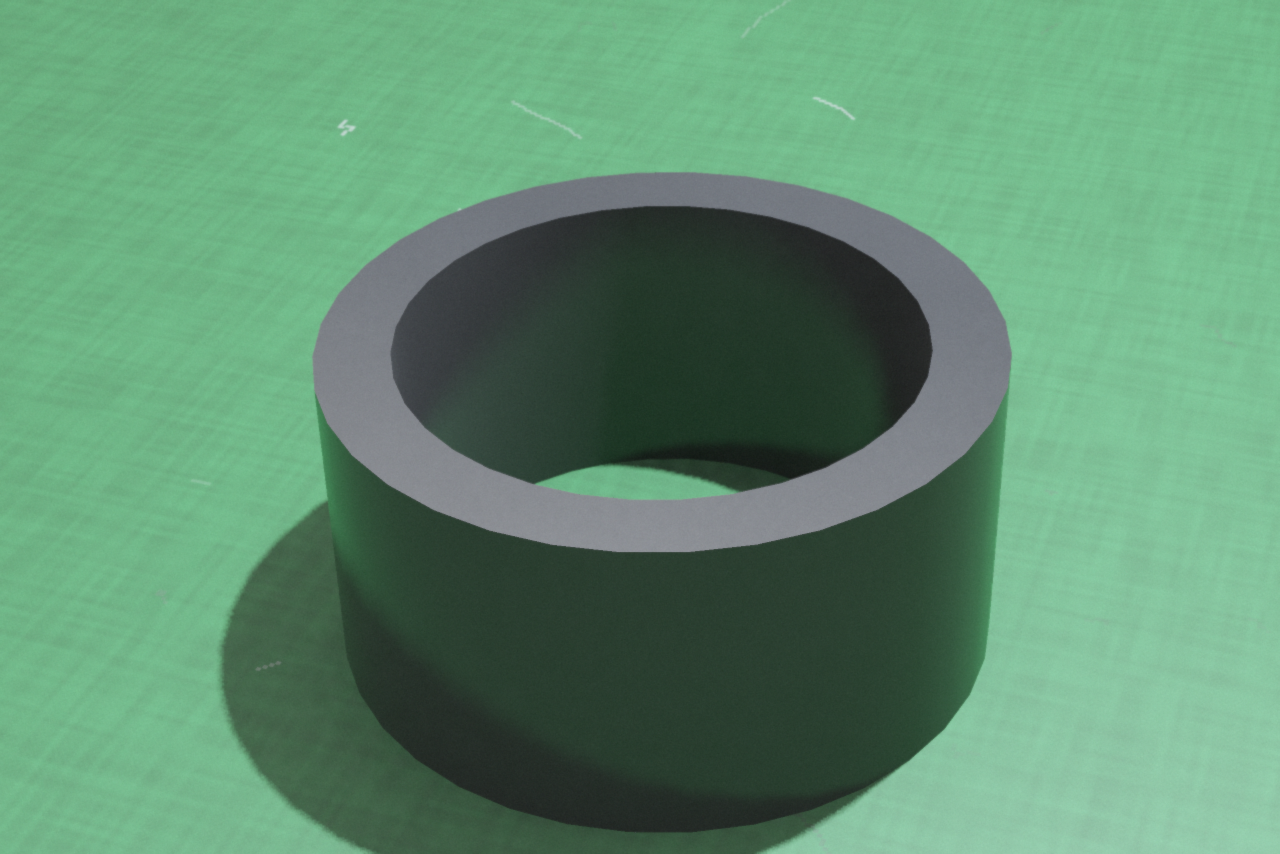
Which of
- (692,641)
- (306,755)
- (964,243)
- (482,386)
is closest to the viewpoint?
(692,641)

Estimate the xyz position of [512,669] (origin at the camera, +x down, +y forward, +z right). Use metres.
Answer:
(0.032, 0.302, -0.017)

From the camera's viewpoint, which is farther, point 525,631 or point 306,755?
point 306,755

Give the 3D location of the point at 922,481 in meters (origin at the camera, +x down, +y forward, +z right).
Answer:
(0.007, 0.296, 0.036)

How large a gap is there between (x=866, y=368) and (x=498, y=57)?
7.26 inches

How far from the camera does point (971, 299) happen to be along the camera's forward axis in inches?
13.07

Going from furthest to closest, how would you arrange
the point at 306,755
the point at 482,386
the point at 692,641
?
the point at 482,386
the point at 306,755
the point at 692,641

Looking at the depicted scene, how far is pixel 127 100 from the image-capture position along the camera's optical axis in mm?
496

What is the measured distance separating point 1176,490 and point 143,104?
0.241 metres

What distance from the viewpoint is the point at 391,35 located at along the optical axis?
1.707 feet

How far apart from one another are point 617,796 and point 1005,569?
0.268 ft

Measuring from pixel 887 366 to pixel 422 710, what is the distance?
8.8cm

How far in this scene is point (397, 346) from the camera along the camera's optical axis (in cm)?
33.1

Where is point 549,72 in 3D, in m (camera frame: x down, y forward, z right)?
(-0.077, 0.503, -0.020)

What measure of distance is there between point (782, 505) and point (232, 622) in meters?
0.101

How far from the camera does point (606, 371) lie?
373 millimetres

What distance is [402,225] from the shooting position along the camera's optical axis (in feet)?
1.475

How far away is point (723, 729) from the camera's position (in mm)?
303

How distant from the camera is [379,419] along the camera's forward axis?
31.0 cm

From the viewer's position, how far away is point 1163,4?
525mm

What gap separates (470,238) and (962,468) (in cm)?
8.9

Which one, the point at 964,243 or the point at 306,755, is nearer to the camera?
the point at 306,755
